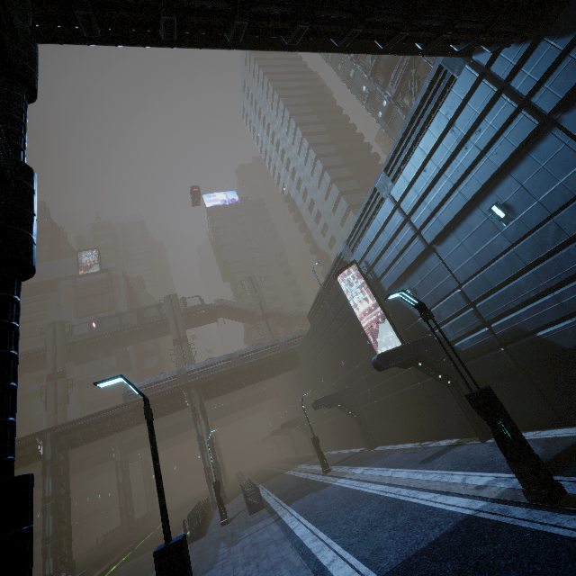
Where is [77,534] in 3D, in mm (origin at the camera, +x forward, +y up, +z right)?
(51344, -43883, -37465)

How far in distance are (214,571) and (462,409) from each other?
12147mm

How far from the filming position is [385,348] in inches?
733

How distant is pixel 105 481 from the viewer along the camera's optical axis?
224 ft

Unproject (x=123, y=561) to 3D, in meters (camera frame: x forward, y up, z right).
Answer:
(27.67, -26.25, -15.78)

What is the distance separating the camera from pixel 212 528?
19.2 m

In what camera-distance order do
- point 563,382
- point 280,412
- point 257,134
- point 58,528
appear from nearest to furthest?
point 563,382
point 58,528
point 280,412
point 257,134

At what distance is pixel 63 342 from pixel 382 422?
147 ft

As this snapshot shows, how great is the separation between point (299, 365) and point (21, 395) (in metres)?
53.3

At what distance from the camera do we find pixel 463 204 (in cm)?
1148

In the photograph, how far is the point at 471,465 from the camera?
1042 centimetres

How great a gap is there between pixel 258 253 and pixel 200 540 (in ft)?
204

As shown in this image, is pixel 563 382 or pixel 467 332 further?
pixel 467 332

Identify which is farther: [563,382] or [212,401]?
[212,401]

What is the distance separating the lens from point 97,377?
51156 mm

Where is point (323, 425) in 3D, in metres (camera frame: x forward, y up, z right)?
(33.53, -15.98, 4.14)

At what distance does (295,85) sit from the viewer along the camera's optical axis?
194 feet

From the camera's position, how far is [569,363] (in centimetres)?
960

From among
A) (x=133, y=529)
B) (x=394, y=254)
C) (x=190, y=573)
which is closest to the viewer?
(x=190, y=573)

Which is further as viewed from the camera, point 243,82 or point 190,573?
point 243,82

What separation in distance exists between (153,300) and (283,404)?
1898 inches

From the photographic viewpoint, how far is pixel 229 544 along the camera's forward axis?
1393 centimetres

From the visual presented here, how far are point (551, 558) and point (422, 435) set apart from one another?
1404 centimetres
